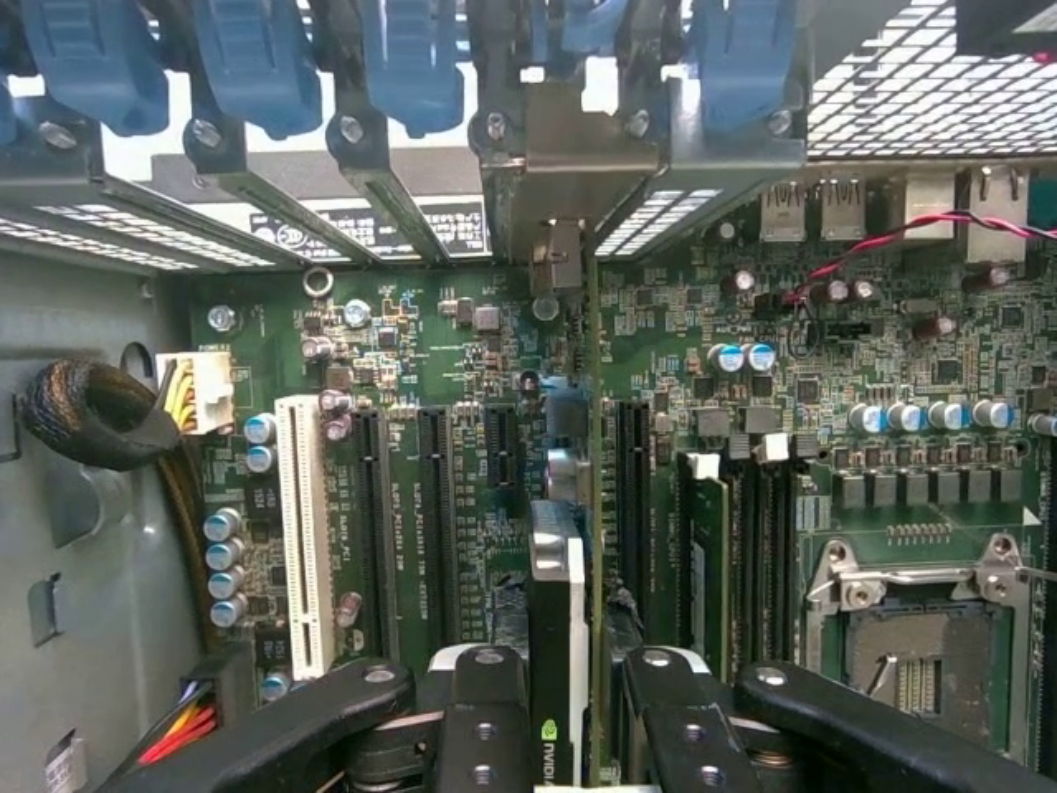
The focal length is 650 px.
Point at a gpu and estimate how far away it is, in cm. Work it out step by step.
Location: (557, 595)
Edge pixels: (528, 642), (588, 641)
Size in the image = sqrt((588 - 528)**2 + (642 - 641)**2) = 60 px
Physical size ~ 1.2 cm
Depth = focal length * physical size / size in the image = 650 * 1.2 / 60 = 13.0 cm
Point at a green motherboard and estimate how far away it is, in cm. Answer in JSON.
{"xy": [448, 347], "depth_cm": 20.3}
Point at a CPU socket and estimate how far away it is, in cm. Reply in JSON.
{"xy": [925, 612], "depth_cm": 21.2}
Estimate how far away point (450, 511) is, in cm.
20.5
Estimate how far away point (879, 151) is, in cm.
16.2
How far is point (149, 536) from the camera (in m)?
0.187
